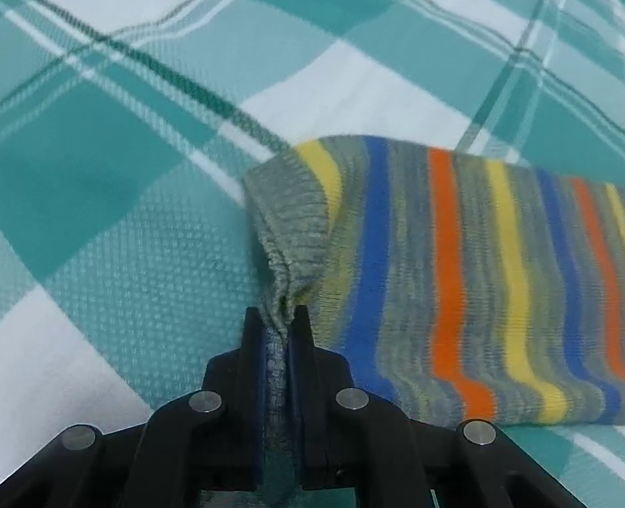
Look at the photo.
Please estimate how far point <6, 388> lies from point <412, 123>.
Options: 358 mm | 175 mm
175 mm
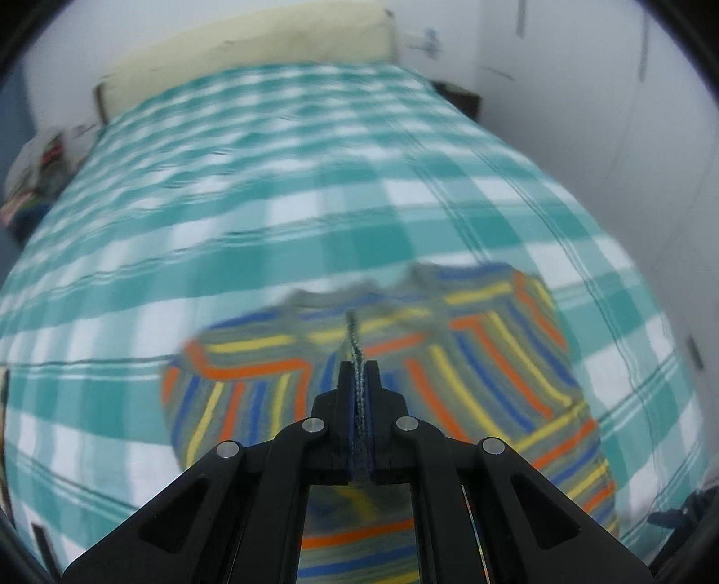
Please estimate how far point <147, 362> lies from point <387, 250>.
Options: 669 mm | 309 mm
309 mm
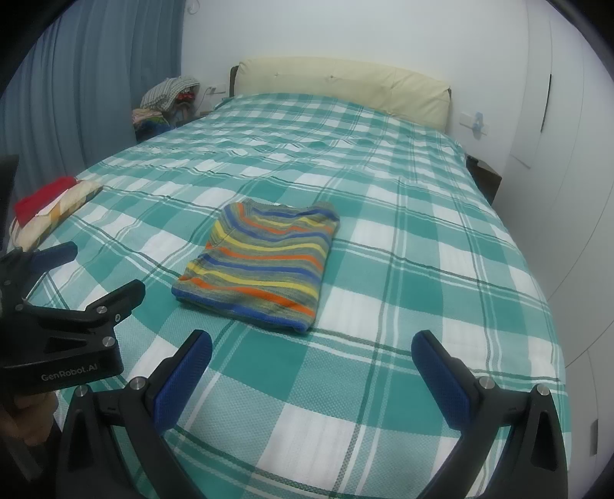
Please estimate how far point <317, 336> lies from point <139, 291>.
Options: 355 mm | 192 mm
192 mm
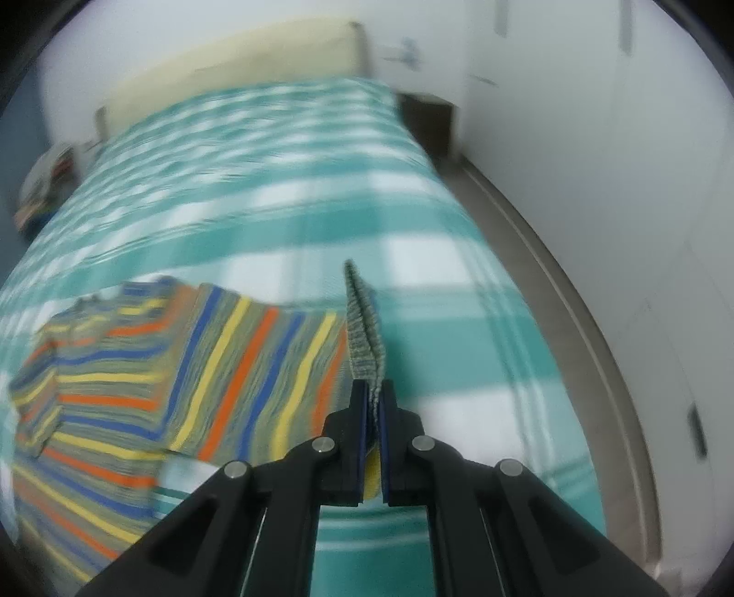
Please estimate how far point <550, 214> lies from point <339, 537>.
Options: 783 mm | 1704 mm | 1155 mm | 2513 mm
1155 mm
